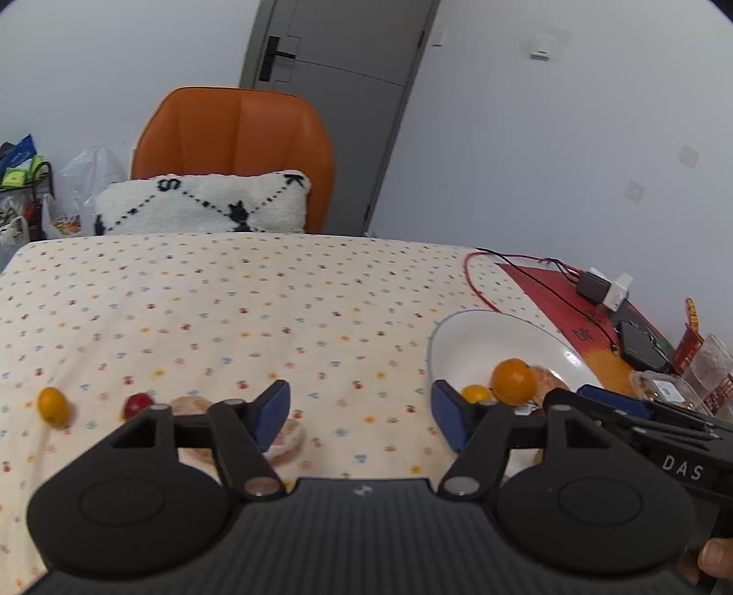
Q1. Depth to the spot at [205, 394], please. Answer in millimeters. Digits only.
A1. 214

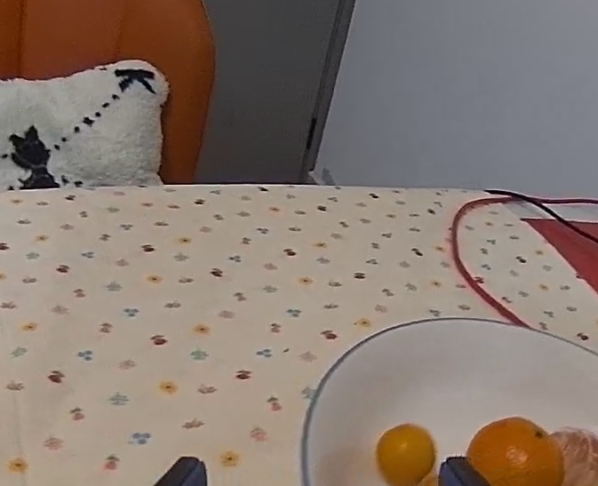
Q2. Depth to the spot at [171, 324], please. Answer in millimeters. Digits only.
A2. 332

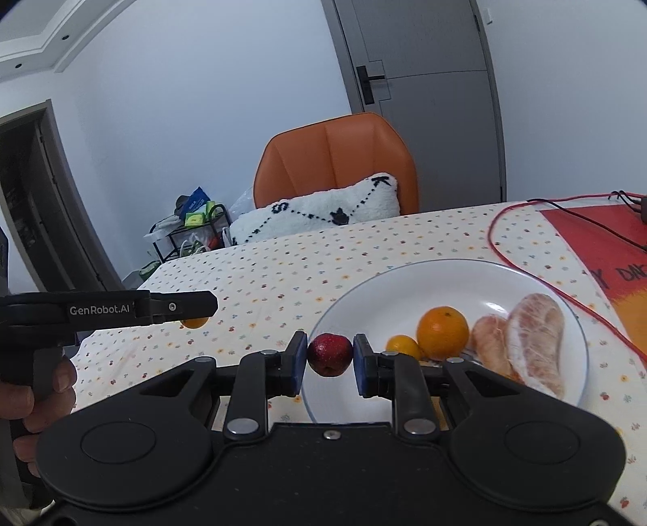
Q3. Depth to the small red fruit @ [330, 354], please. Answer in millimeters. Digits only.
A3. 118

